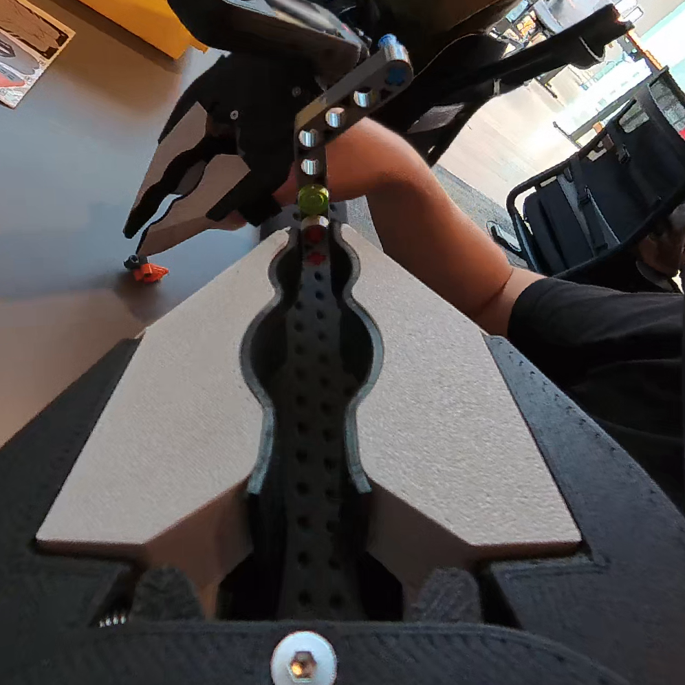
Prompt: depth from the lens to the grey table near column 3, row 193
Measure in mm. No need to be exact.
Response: 343 mm

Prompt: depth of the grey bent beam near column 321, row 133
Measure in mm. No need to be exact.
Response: 124 mm

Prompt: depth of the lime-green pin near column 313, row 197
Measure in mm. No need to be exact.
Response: 131 mm

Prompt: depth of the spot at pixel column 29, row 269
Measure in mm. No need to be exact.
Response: 333 mm

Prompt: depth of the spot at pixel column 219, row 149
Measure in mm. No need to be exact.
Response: 343 mm

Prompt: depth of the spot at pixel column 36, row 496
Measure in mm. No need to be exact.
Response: 71 mm

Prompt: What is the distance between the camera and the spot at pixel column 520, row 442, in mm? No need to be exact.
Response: 79 mm

